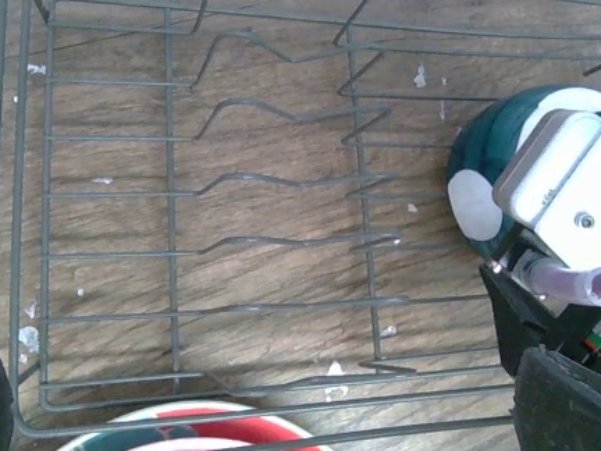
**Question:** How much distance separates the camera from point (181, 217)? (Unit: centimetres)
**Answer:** 29.4 centimetres.

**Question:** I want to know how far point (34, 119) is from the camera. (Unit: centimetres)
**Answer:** 27.4 centimetres.

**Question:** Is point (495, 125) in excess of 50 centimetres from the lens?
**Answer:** Nope.

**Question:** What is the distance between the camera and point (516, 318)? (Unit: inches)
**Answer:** 9.8 inches.

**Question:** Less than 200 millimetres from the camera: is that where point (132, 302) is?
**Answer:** Nope.

